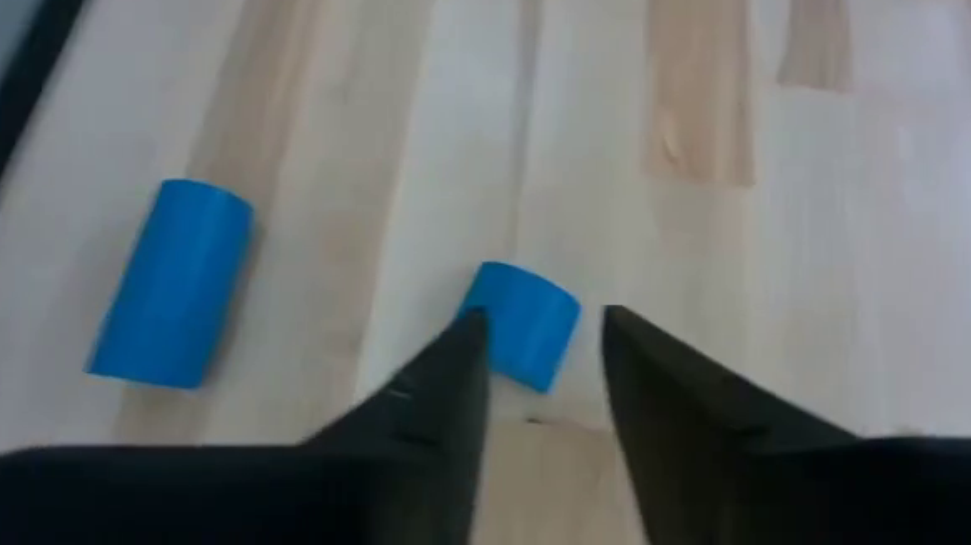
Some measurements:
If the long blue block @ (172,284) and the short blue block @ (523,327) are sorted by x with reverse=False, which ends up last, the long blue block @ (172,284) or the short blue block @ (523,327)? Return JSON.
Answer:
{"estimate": "the short blue block"}
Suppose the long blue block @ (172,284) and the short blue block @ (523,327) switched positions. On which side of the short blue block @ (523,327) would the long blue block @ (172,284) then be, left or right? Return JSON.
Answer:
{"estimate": "right"}
